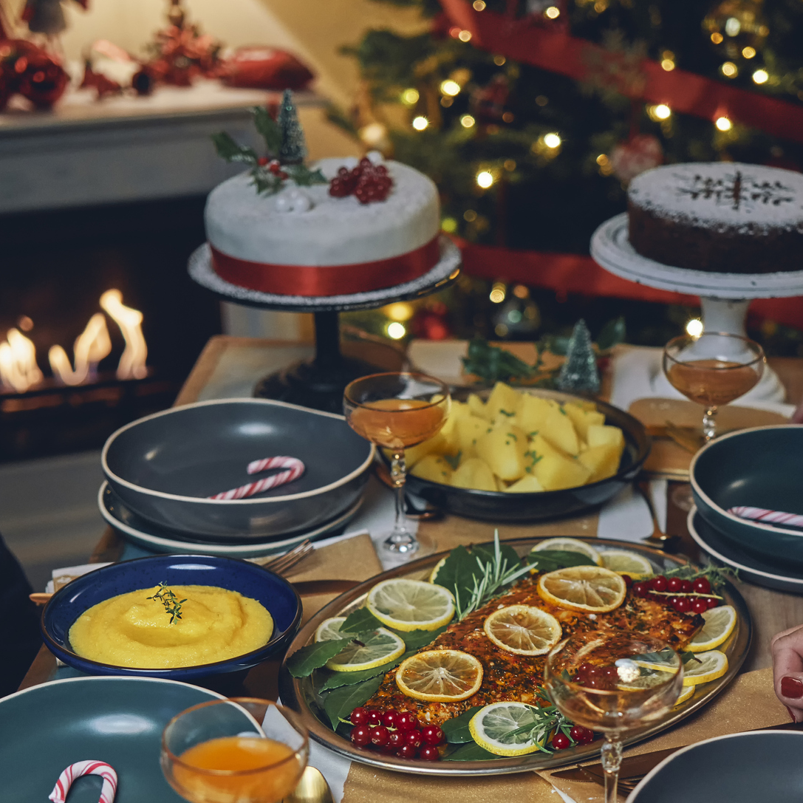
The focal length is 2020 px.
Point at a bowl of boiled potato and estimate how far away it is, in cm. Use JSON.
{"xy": [527, 456], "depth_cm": 193.2}
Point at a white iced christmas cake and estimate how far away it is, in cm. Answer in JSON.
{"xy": [323, 228], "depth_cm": 204.9}
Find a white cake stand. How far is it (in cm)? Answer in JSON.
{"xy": [721, 283], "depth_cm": 207.5}
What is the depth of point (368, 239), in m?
2.059
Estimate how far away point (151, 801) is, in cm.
150.0
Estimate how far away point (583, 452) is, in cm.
194.1
